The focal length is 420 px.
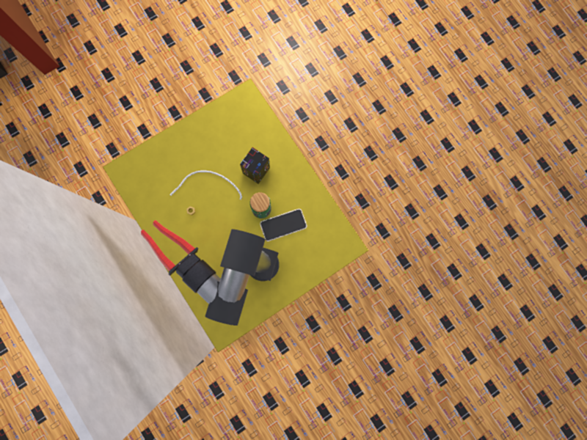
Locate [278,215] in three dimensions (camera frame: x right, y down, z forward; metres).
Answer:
(-0.052, -0.014, 1.446)

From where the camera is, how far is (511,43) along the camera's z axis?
8.020 ft

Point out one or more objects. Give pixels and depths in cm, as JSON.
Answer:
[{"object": "box", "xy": [255, 165], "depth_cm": 135.7}, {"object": "phone", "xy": [283, 224], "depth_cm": 144.2}, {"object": "jar", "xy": [260, 205], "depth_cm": 132.1}]

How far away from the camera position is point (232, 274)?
0.97 m

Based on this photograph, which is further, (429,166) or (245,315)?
(429,166)

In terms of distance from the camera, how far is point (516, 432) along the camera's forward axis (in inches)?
83.59

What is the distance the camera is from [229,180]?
146.1 cm

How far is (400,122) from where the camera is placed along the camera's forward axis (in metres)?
2.35

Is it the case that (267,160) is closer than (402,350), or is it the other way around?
(267,160)

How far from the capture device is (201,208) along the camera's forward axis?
144.9 centimetres

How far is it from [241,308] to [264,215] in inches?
17.21

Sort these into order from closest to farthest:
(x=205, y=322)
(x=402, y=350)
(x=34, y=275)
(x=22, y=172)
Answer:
(x=34, y=275), (x=22, y=172), (x=205, y=322), (x=402, y=350)

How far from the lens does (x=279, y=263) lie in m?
1.40

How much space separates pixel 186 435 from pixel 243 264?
1.53m

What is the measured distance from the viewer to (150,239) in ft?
3.42

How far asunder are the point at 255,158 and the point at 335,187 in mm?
984

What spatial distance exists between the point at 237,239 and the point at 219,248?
49.8 centimetres

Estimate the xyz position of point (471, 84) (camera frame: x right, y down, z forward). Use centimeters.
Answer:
(101.1, -76.9, 239.7)
